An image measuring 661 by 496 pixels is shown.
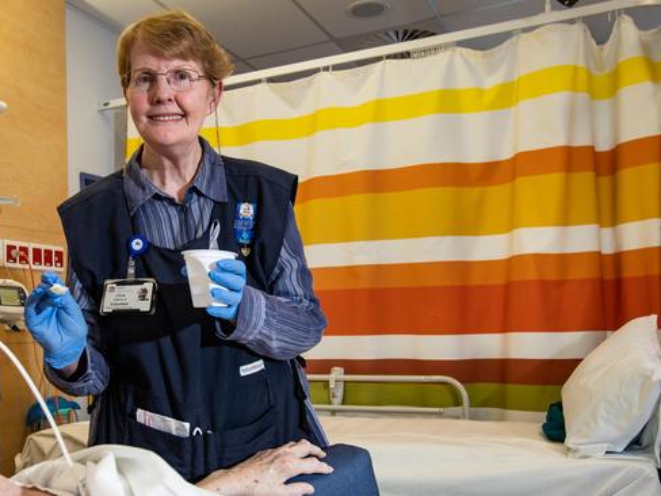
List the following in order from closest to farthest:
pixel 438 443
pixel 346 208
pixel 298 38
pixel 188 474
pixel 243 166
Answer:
1. pixel 188 474
2. pixel 243 166
3. pixel 438 443
4. pixel 346 208
5. pixel 298 38

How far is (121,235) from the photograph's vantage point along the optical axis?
1.32m

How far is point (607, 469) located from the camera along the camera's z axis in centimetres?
180

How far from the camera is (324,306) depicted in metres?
3.02

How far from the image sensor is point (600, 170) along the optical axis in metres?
2.48

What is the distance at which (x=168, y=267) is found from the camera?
1280 millimetres

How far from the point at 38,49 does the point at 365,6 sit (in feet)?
5.94

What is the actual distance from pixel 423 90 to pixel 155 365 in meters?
2.08

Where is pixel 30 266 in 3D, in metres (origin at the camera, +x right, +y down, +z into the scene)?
(-1.55, 0.09, 3.10)

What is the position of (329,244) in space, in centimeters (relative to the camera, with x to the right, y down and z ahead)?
(0, -2, 302)

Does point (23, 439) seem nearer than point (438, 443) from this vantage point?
No

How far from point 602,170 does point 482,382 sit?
1.10 metres

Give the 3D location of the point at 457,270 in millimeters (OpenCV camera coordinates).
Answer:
(607, 107, 2744)

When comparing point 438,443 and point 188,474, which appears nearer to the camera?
point 188,474

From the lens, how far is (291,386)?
1.35m

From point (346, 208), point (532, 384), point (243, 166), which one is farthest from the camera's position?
point (346, 208)

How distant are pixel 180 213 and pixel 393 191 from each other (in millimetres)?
1683

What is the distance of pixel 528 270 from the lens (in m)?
2.51

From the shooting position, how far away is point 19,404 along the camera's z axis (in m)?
3.05

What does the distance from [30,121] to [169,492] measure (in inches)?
120

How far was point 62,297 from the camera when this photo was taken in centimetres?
108

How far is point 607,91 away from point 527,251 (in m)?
0.78

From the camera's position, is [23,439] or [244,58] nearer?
[23,439]
